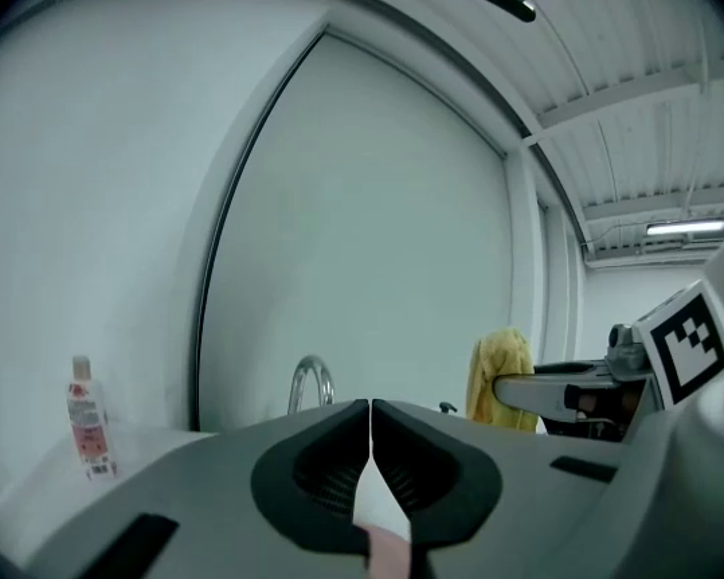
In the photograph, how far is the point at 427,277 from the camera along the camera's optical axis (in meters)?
0.815

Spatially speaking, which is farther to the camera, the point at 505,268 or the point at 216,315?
the point at 505,268

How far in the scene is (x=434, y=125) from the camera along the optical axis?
93.9 cm

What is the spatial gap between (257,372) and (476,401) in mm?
539

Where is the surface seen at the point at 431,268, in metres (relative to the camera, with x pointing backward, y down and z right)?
(-0.832, -0.093, 0.296)

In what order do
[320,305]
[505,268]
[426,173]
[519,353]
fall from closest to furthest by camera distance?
[519,353] → [320,305] → [426,173] → [505,268]

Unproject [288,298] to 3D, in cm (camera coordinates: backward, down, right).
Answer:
(-56.0, 2.6, -21.0)

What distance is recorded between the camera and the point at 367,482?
1.145 ft

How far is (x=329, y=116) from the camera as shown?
0.650m

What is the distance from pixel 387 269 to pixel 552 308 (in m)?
2.160

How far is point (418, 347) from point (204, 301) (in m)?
0.735

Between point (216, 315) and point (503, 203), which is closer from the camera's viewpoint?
point (216, 315)

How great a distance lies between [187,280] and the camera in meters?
0.376

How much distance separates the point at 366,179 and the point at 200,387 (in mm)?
850

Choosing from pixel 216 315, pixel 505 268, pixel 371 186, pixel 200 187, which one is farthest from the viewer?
pixel 505 268

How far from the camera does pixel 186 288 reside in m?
0.373

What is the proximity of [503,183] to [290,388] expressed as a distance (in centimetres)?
187.4

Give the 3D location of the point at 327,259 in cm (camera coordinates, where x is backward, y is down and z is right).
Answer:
(-62.1, -9.2, -10.8)

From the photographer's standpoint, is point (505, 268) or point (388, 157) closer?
point (388, 157)

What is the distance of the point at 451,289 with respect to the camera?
34.90 inches

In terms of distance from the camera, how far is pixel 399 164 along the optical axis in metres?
0.788

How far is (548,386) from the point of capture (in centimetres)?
11.2

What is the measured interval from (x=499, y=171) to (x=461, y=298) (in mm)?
1194
